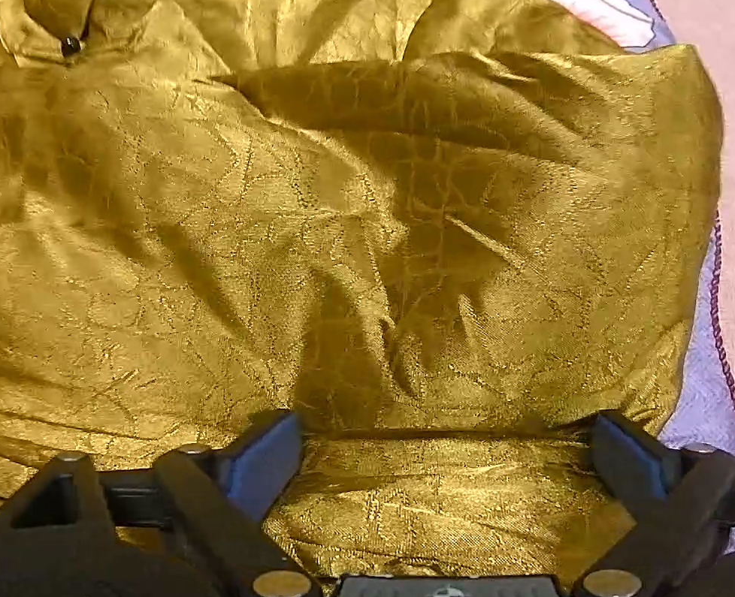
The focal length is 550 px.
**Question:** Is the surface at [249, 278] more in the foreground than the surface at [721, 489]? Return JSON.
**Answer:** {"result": false}

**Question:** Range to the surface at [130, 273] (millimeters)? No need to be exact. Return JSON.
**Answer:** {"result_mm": 143}

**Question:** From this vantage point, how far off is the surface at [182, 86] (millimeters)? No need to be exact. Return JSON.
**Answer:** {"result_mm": 157}

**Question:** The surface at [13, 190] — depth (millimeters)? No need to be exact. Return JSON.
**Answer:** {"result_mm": 148}

